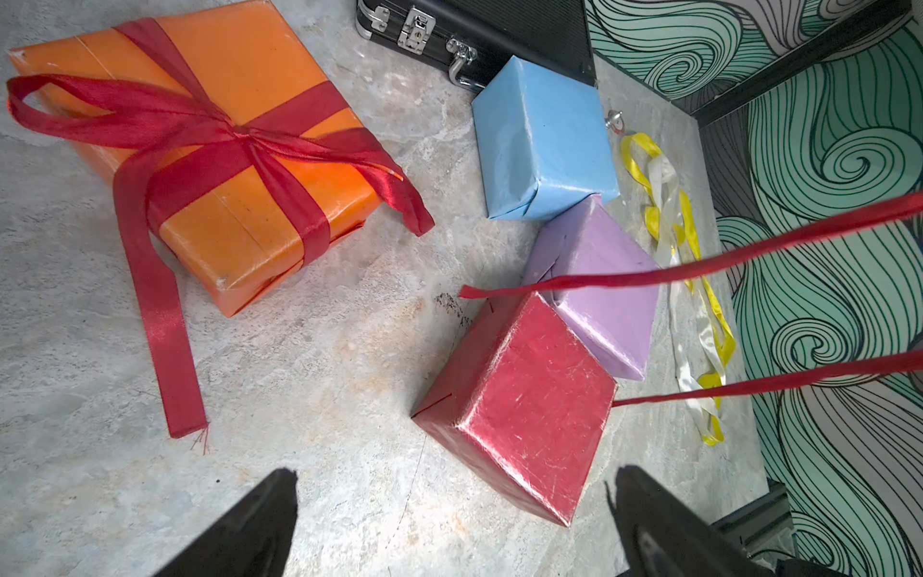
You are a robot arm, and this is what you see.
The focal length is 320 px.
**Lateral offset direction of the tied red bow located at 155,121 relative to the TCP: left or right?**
Going by the photo, left.

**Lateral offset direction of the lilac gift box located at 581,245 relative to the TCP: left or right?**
Going by the photo, right.

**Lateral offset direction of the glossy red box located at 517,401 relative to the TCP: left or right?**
Going by the photo, right.

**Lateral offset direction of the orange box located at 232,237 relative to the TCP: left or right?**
Going by the photo, left.

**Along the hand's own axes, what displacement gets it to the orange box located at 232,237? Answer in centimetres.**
The TCP reaches the orange box located at 232,237 after a tool-frame translation of 12.0 centimetres to the left, 3.5 centimetres up and 10.6 centimetres forward.

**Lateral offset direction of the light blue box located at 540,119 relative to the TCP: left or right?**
Going by the photo, right.

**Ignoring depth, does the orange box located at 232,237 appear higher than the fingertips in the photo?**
Yes.

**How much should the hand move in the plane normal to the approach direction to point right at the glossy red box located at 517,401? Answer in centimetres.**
Go 4.8 centimetres to the right and 9.5 centimetres down.

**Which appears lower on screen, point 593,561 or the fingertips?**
Point 593,561 is lower in the photo.

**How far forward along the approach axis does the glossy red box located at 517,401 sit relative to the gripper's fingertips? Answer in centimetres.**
It's 12.7 centimetres.

